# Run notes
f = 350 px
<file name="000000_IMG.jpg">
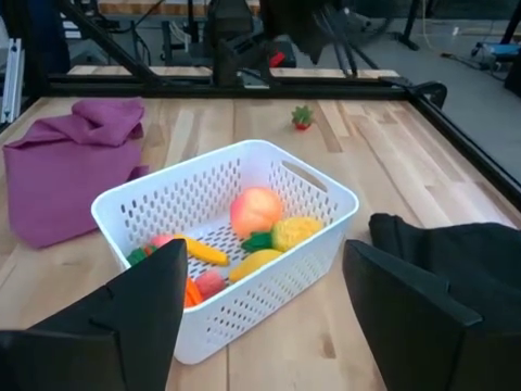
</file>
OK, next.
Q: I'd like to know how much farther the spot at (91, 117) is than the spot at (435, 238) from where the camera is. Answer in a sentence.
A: With the spot at (435, 238) set to zero depth, the spot at (91, 117) sits at 13.5 centimeters.
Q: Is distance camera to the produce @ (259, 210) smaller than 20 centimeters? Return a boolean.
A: false
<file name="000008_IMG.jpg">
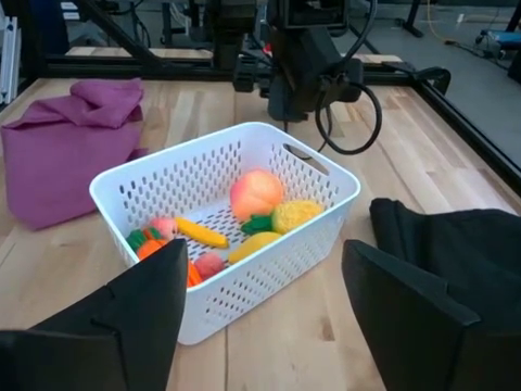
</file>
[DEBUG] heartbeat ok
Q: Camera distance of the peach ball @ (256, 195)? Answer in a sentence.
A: The peach ball @ (256, 195) lies at roughly 35.0 centimeters from the camera.
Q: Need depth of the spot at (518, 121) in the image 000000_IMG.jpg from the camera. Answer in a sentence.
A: From the look of it, the spot at (518, 121) in the image 000000_IMG.jpg is 286.3 centimeters from the camera.
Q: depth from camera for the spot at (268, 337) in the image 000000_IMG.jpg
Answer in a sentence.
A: The spot at (268, 337) in the image 000000_IMG.jpg appears at a camera distance of 29.3 centimeters.
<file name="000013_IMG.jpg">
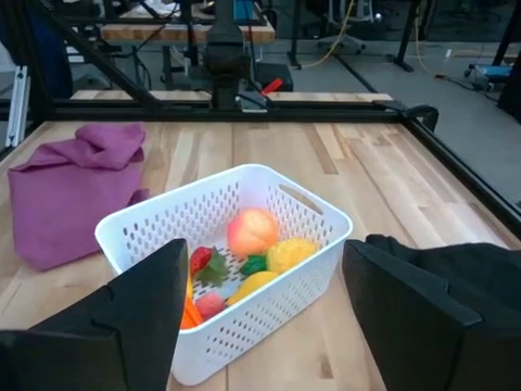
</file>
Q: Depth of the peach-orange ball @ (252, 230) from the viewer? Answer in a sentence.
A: Looking through the camera, the peach-orange ball @ (252, 230) is about 36.7 centimeters away.
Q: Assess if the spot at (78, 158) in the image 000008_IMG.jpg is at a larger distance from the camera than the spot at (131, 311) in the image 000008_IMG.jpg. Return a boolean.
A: true
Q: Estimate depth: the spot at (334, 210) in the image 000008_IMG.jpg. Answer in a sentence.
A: Relative to the camera, the spot at (334, 210) in the image 000008_IMG.jpg sits at a depth of 27.9 centimeters.
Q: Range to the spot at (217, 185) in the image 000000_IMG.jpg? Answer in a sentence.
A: From the look of it, the spot at (217, 185) in the image 000000_IMG.jpg is 38.9 centimeters from the camera.
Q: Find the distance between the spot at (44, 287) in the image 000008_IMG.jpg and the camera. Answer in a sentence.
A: The camera sees the spot at (44, 287) in the image 000008_IMG.jpg at a depth of 29.8 centimeters.
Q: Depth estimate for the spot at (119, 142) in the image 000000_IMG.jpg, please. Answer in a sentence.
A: The camera's distance to the spot at (119, 142) in the image 000000_IMG.jpg comes out to 47.6 centimeters.
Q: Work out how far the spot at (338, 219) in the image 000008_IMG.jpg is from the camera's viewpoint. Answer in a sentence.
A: Measured from the camera, the spot at (338, 219) in the image 000008_IMG.jpg is 29.7 centimeters away.
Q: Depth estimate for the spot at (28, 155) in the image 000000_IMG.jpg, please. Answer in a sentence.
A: From where the picture was taken, the spot at (28, 155) in the image 000000_IMG.jpg is about 46.6 centimeters away.
